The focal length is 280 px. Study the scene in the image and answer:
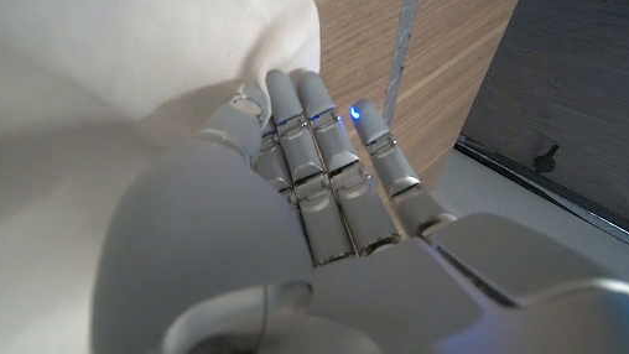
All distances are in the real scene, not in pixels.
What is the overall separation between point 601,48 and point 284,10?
1.643 metres

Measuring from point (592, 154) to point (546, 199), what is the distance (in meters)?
0.294

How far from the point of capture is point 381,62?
0.620ft

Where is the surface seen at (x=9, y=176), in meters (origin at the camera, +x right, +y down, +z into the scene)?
(-0.105, 0.000, 0.083)

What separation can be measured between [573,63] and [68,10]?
1.754 metres

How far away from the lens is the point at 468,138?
1938 millimetres

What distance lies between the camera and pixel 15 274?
0.098 meters

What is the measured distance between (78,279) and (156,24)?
112mm

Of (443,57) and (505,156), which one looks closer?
(443,57)

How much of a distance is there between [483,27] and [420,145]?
10.4 cm

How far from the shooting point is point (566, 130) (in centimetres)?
149.4

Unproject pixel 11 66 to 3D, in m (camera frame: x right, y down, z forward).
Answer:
(-0.089, -0.030, 0.073)

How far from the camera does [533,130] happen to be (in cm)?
161.0

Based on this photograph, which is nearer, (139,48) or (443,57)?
(139,48)

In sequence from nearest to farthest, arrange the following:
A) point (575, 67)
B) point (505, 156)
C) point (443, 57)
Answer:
point (443, 57) < point (575, 67) < point (505, 156)

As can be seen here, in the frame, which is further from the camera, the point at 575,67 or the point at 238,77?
the point at 575,67

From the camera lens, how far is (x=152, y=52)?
0.097m

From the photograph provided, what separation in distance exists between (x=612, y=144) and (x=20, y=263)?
6.348 ft

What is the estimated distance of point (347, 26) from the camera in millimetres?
153

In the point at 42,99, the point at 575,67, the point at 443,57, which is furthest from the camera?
the point at 575,67

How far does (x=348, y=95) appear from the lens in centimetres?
18.3

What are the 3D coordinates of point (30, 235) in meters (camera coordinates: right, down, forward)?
(-0.112, 0.021, 0.095)

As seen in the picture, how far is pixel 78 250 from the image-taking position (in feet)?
0.363
